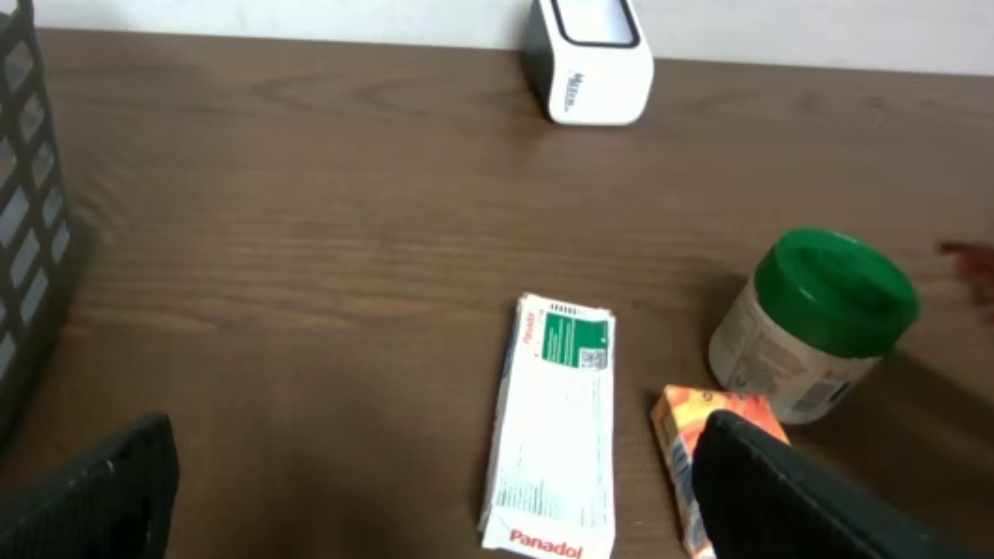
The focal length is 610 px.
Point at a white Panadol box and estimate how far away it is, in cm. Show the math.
Pixel: (550, 486)
Edge pixels: (496, 422), (610, 438)
Span in pixels = sqrt((610 - 496)^2 + (438 - 422)^2) = 115 px
Actual span ≈ 5.2 cm
Depth = focal length * actual span / span in pixels = 610 * 5.2 / 115 = 27.6 cm
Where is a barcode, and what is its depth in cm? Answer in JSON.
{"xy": [591, 357], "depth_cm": 31.1}
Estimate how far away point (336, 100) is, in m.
0.514
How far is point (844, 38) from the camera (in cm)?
66.6
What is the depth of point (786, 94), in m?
0.621
